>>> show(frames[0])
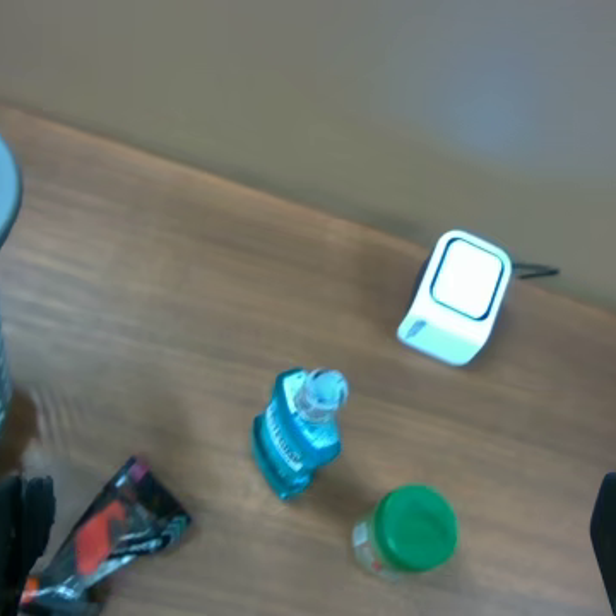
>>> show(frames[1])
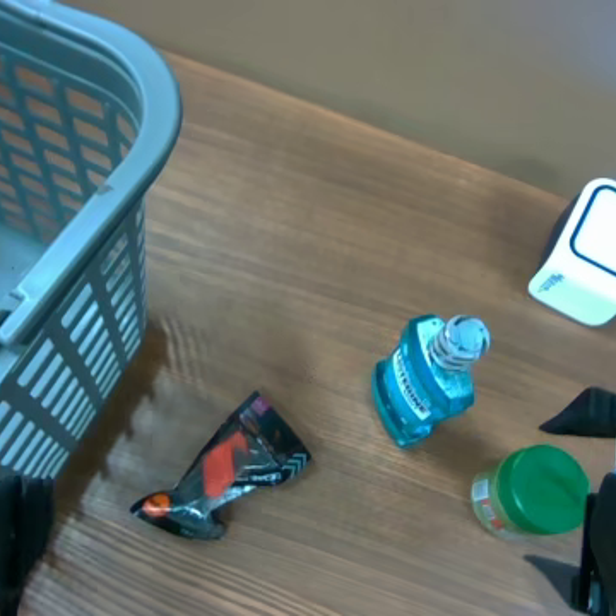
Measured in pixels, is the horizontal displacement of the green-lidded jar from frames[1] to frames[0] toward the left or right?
left
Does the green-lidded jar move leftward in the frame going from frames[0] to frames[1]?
no
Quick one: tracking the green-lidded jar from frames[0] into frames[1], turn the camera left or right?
right
